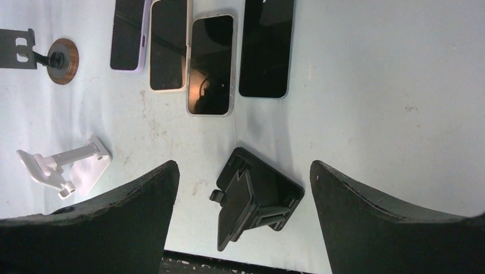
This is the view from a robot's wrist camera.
Question: how far is the phone stand located at <246, 192> away from the gripper tips
I need it in inches.
Answer: 3.8 inches

Question: How far would the fingers have to move in a straight line to touch the white stand located at <90, 157>? I need it in inches.
Answer: 16.5 inches

